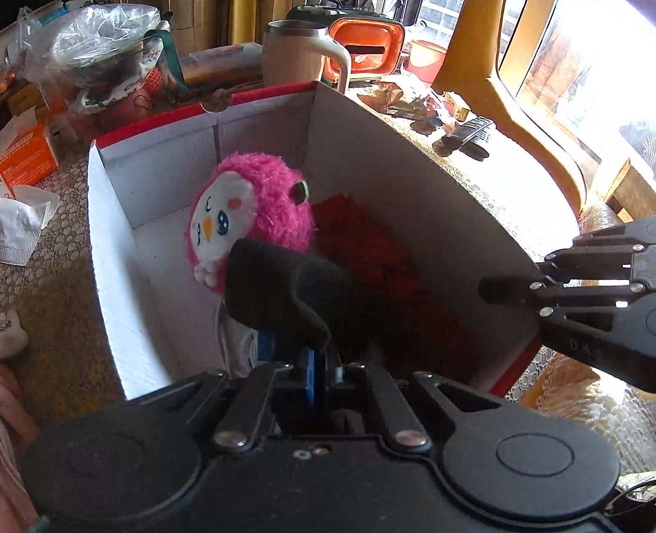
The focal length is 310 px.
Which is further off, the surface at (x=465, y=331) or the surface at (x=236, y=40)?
The surface at (x=236, y=40).
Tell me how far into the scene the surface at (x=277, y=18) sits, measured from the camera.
1043 millimeters.
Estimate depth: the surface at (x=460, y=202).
180 millimeters.
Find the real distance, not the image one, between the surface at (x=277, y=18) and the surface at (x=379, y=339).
1550 millimeters.
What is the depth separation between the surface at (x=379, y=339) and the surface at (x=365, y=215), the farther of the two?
36 millimeters.
